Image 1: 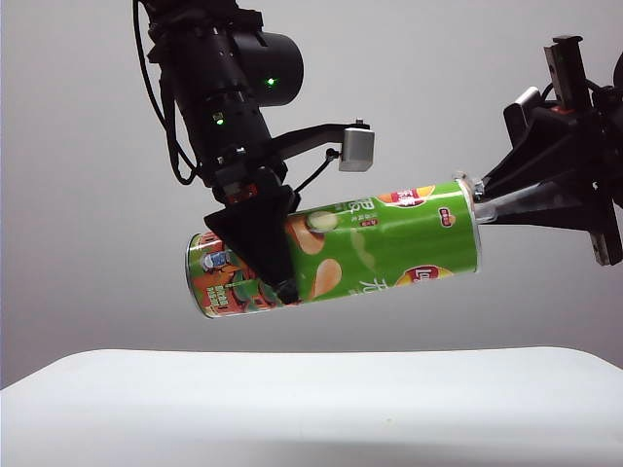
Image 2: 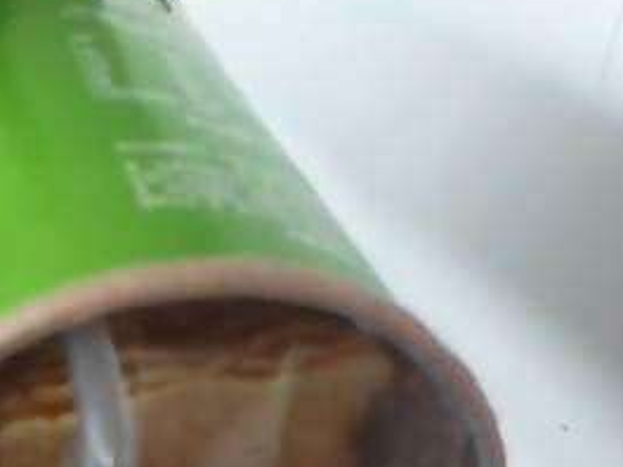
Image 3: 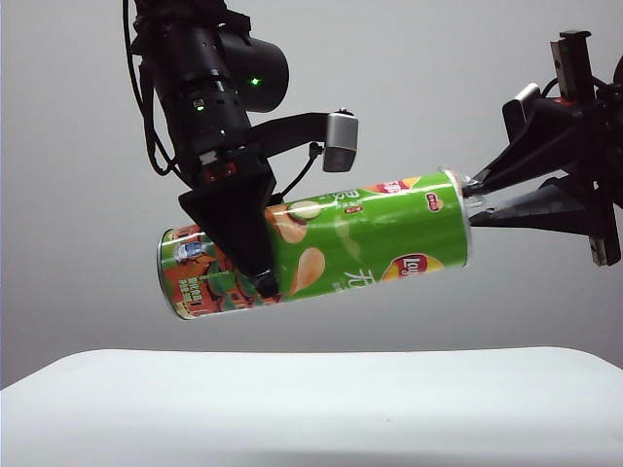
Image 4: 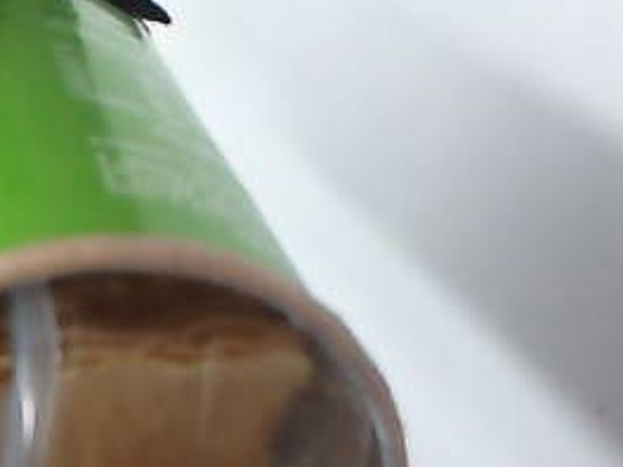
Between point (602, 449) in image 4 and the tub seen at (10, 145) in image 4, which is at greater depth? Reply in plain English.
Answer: As for point (602, 449) in image 4 and the tub seen at (10, 145) in image 4, the farther away is point (602, 449) in image 4.
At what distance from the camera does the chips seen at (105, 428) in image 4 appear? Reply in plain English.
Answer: The scene depth at the chips seen at (105, 428) in image 4 is 11.6 centimeters.
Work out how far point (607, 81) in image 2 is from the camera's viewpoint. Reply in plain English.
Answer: Point (607, 81) in image 2 appears at a camera distance of 30.3 centimeters.
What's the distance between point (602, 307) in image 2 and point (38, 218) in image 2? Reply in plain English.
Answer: Measured in 3D, the distance from point (602, 307) in image 2 to point (38, 218) in image 2 is 21.5 centimeters.
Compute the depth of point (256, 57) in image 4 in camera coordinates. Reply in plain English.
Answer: The camera is separated from point (256, 57) in image 4 by 43.9 centimeters.
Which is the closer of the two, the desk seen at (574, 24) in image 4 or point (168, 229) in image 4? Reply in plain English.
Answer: Of the desk seen at (574, 24) in image 4 and point (168, 229) in image 4, the one in front from the camera's view is point (168, 229) in image 4.
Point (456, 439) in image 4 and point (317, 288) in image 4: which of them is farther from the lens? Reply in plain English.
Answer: Given point (456, 439) in image 4 and point (317, 288) in image 4, the farther one from the lens is point (317, 288) in image 4.
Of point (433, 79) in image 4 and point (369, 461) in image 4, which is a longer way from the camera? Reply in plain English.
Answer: Checking point (433, 79) in image 4 against point (369, 461) in image 4, the farther from the camera turns out to be point (433, 79) in image 4.
